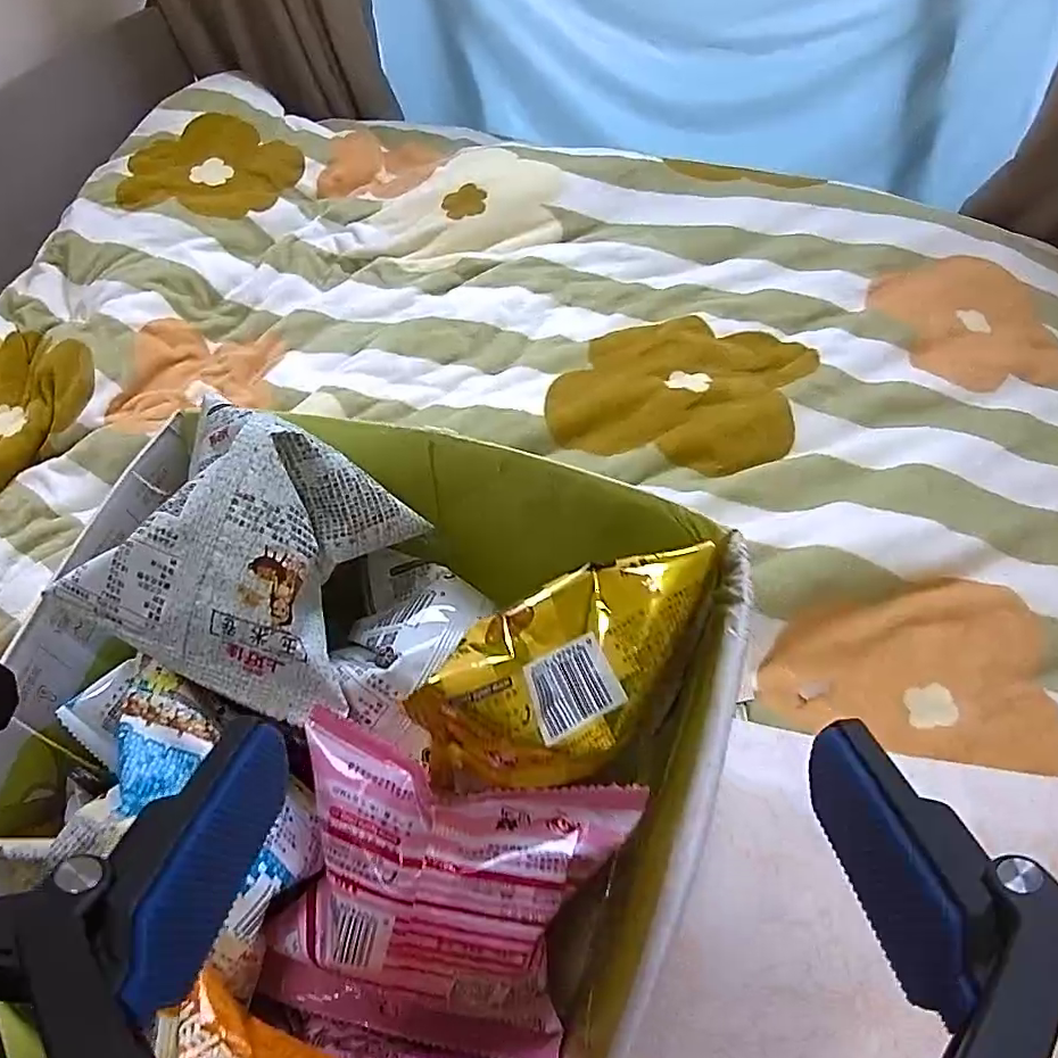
Sweeping across the picture rightward, which of the cake packet at x=562, y=677 or the white printed packet at x=214, y=585 gets touched first?
Answer:
The white printed packet.
Suppose the white printed packet at x=214, y=585 gets nudged to the right in the picture; would it end up more centred?
Answer:
Yes.
Hooking the light blue cloth at x=752, y=5 and towing it rightward across the picture would take it which way, toward the centre or away from the centre?
Answer:
Away from the centre.
